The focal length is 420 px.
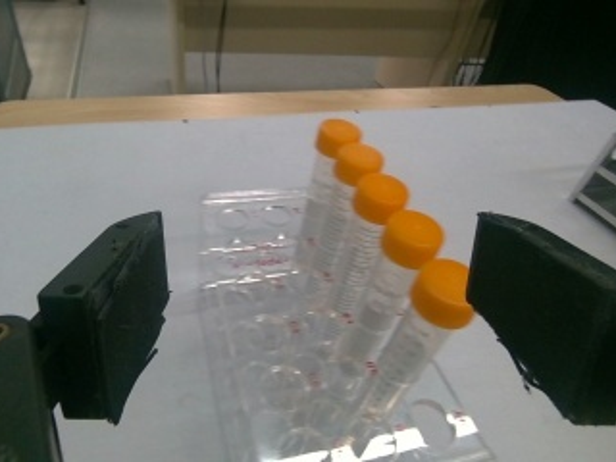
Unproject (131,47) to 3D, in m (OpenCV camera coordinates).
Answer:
(-1.020, -1.066, 2.324)

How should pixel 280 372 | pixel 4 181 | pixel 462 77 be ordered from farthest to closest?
pixel 462 77 → pixel 4 181 → pixel 280 372

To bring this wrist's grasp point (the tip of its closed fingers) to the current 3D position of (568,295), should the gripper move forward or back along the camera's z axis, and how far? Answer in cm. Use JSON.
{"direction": "back", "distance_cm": 3.6}

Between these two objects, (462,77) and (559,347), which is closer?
(559,347)

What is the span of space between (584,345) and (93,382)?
82 mm

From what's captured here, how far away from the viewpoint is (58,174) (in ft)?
1.059

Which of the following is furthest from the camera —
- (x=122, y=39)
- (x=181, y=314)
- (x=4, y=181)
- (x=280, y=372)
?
(x=122, y=39)

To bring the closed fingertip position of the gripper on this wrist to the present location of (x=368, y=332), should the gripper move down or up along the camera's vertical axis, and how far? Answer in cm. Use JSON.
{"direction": "down", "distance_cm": 3.5}

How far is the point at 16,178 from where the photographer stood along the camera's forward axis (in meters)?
0.310

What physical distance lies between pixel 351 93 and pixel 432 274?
1.618ft

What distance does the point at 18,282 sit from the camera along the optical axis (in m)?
0.241

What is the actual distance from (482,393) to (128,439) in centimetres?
19.1

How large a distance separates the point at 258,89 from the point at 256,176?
6.075 feet

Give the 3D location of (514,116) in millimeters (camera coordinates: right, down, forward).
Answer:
(262, -146, 552)

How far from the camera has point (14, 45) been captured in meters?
1.460

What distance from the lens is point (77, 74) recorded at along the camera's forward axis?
6.438 ft

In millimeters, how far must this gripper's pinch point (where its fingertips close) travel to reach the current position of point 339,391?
67

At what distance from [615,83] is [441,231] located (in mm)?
1265

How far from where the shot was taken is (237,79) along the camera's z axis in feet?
6.993

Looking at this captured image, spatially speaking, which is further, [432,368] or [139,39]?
[139,39]

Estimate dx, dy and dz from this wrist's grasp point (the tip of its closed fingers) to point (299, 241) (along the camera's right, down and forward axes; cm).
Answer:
(-0.6, -0.1, 9.7)

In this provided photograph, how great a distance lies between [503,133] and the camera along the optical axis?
0.508m

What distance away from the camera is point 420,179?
1.328ft

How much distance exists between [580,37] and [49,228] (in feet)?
4.639

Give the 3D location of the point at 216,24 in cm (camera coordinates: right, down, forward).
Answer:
(-31.4, -71.0, 140.1)

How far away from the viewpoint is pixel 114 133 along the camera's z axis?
0.378m
